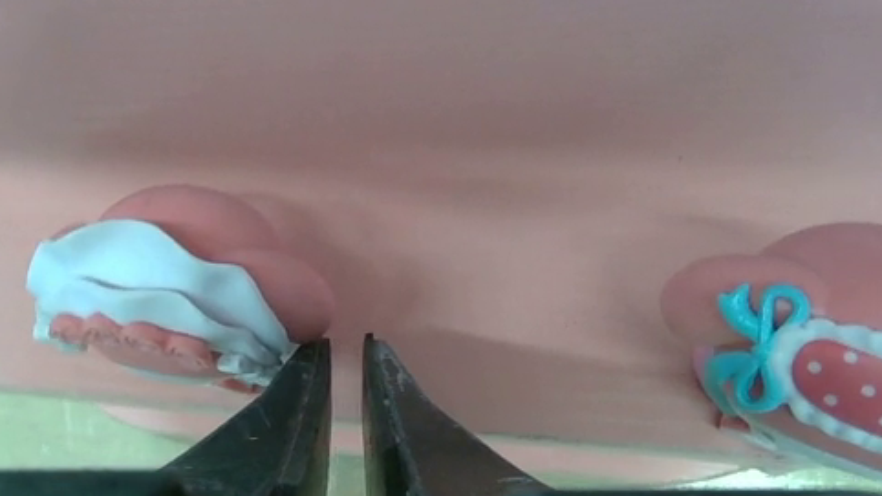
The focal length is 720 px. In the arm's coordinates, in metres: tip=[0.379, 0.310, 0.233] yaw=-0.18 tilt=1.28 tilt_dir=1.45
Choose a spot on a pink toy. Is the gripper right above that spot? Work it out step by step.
Pink toy: pixel (800, 330)
Spot straight below the gripper: (342, 354)
Error right in the image ≈ 0.074 m
Error up in the image ≈ -0.011 m (as if seen from straight overhead; perspective puts the point's pixel above the landing spot)
Image right, in the arm's axes = (cos(yaw), sin(yaw)) = (cos(-0.18), sin(-0.18)) = (0.984, -0.179)
Image up, in the arm's axes = (-sin(yaw), cos(yaw)) = (0.179, 0.984)
Move = error right × image right + error up × image up = 0.074 × (0.984, -0.179) + (-0.011) × (0.179, 0.984) = (0.071, -0.024) m
Goal = tip + move = (0.379, 0.310) + (0.071, -0.024) = (0.450, 0.286) m
Length of the move = √(0.071² + (-0.024)²) = 0.075 m
Lined up (within 0.02 m)? 0.075 ≥ 0.02, so no
